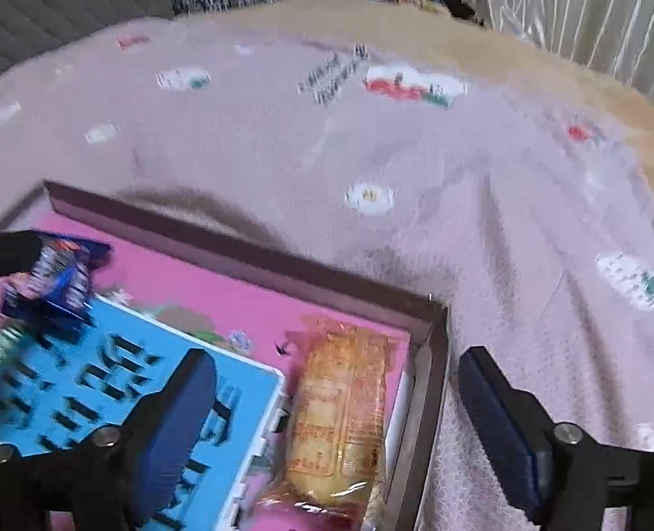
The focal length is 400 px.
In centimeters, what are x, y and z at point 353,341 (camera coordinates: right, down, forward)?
(1.3, 3.6, 18.8)

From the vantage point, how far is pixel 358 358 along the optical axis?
0.18 metres

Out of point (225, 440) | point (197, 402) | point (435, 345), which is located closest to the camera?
point (197, 402)

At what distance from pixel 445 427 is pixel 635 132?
2.538 feet

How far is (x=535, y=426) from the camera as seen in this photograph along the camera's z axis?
0.08m

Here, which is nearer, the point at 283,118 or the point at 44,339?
the point at 44,339

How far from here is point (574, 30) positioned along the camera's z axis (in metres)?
1.62

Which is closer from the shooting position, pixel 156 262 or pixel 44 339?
pixel 44 339

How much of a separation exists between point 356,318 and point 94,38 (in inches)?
28.79

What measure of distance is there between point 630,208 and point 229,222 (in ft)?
1.33

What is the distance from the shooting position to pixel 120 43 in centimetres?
54.7

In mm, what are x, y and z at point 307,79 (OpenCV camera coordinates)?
(-26, -234, 466)

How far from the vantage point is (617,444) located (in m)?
0.17

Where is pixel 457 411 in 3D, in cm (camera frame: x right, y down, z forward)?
(6.7, 7.6, 19.1)

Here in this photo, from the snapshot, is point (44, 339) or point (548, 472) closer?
point (548, 472)

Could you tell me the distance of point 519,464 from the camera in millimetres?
71

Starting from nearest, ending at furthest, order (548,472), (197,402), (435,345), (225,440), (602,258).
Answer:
(548,472), (197,402), (225,440), (435,345), (602,258)

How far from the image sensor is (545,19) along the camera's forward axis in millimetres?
1626

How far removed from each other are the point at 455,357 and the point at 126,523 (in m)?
0.19

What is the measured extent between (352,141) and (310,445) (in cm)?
27.9

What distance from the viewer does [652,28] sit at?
1.43 metres

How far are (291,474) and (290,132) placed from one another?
11.82 inches

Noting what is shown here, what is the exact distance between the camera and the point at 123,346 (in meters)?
0.20
